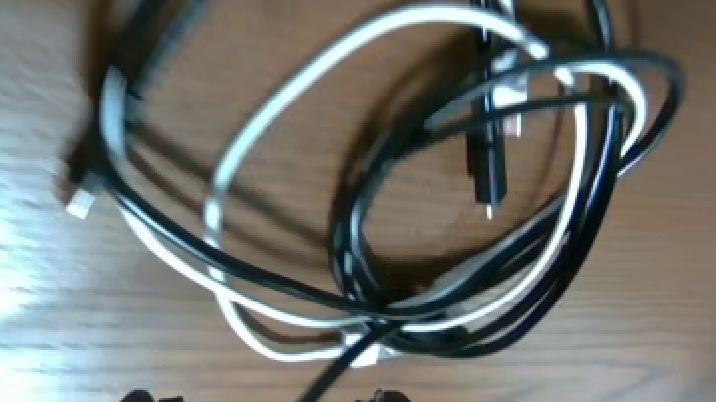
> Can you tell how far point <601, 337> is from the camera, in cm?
Maybe 32.7 centimetres.
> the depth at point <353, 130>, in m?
It's 0.185 metres away.
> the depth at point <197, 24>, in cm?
Estimated at 14.6 centimetres.
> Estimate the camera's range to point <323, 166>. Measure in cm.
It's roughly 18.6 centimetres from the lens.
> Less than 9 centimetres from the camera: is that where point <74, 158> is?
no
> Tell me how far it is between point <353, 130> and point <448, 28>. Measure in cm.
Looks like 3.9 centimetres.
